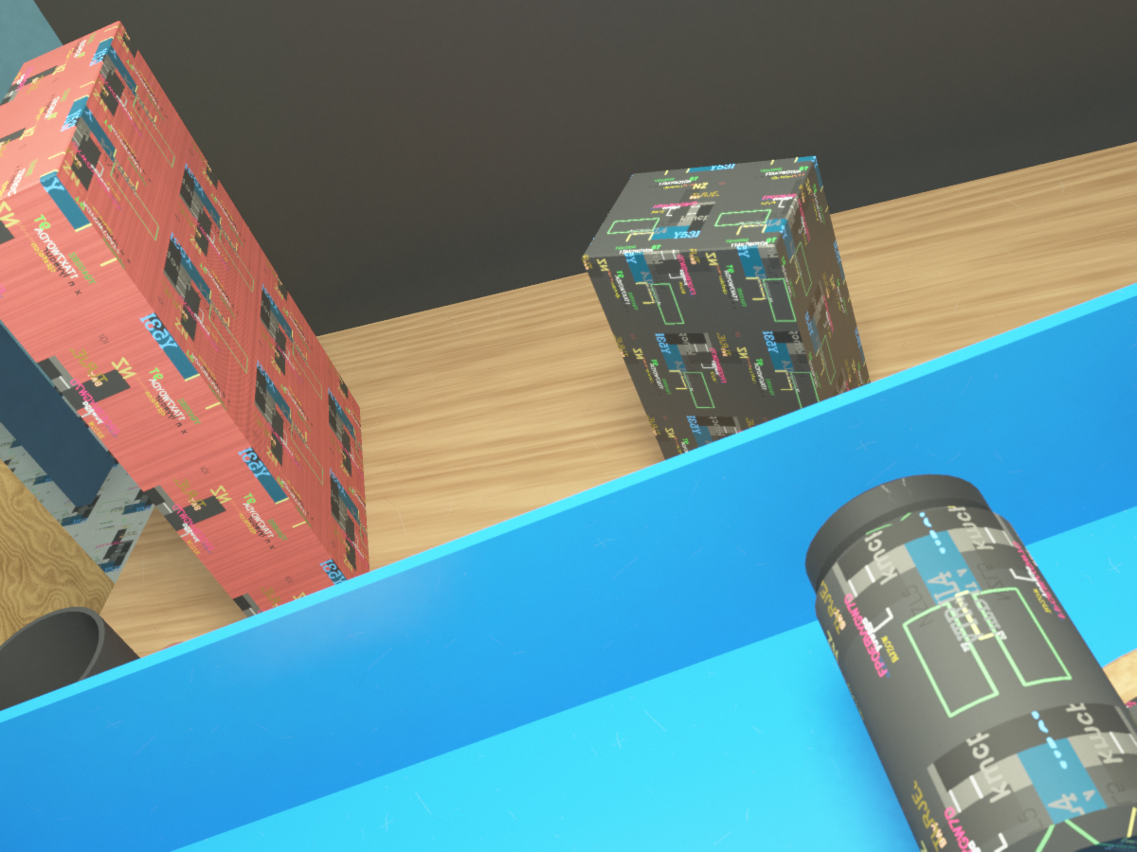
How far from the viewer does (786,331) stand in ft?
1.660

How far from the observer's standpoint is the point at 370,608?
47.9 cm

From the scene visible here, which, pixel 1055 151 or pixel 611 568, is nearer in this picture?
pixel 611 568

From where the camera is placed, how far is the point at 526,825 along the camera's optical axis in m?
0.500

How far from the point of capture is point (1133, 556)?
493 mm

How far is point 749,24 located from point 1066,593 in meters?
0.428

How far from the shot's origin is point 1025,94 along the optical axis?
75.7 centimetres

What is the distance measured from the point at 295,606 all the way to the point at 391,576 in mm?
44

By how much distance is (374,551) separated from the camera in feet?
2.215

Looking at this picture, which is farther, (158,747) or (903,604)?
(158,747)

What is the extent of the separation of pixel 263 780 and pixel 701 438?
0.266m

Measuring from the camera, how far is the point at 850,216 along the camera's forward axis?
75.7 cm

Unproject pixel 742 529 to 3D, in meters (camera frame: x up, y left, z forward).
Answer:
(-0.044, -0.073, 0.484)

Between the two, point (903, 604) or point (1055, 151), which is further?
point (1055, 151)

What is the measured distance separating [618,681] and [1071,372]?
236 mm

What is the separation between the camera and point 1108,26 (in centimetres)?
72.2

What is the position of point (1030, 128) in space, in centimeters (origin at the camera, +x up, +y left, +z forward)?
(20.0, -31.0, 77.3)
